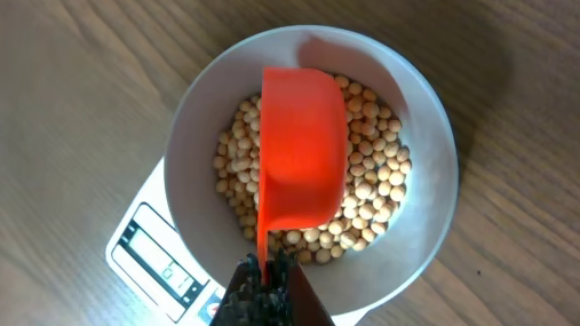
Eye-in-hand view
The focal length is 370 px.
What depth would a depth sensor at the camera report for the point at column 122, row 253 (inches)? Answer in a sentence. The depth is 9.8 in.
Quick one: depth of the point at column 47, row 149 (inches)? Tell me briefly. Close to 11.0 in.
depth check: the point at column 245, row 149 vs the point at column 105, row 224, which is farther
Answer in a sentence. The point at column 105, row 224 is further away.
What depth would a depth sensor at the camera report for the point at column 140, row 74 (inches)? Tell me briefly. 10.2 in or so.
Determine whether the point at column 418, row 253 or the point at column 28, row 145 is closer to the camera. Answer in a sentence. The point at column 418, row 253 is closer.
